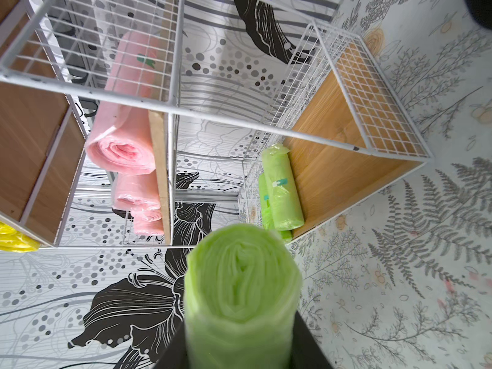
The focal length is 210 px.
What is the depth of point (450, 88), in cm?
19.3
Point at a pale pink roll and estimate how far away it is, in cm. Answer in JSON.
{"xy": [119, 145], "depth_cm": 17.2}
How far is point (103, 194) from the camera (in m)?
0.705
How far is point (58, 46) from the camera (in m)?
0.311
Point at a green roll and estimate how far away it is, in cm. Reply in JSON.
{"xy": [287, 212], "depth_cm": 36.5}
